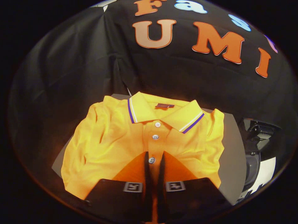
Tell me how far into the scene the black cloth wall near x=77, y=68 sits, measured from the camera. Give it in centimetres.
Looks like 49.3 cm.

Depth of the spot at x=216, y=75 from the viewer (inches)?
22.2 in, roughly.

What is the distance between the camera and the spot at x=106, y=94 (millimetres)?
Roughly 822 mm from the viewpoint.

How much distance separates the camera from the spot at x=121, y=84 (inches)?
33.9 in from the camera.

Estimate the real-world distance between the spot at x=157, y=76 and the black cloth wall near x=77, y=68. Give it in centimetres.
Roughly 63.7 cm.

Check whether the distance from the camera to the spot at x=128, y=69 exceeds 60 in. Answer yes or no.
No

